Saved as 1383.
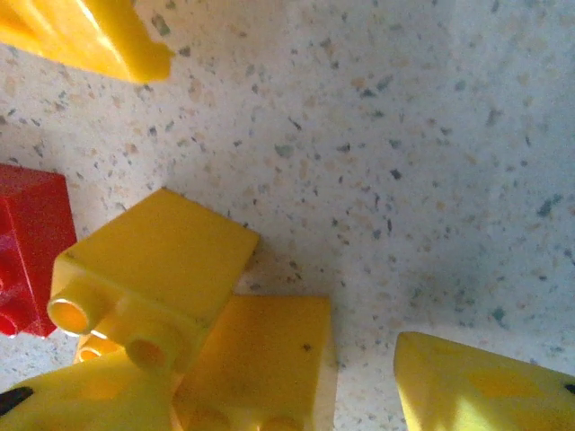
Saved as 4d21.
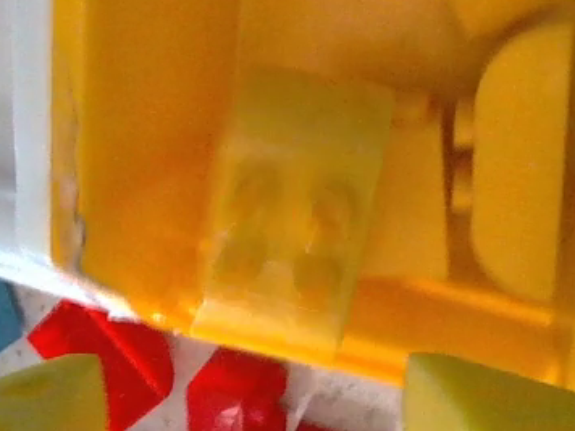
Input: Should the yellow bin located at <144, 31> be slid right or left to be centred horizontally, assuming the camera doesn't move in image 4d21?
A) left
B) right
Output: B
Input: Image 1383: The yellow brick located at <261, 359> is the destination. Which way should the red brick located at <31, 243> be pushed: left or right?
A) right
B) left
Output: A
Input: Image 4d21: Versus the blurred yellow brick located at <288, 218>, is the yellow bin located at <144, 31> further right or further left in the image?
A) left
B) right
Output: A
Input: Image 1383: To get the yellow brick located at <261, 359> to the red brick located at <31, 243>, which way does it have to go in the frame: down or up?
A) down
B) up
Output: B
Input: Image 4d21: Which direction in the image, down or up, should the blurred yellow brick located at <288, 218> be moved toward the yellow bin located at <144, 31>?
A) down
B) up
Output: B
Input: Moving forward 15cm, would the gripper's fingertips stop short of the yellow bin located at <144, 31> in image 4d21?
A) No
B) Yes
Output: A
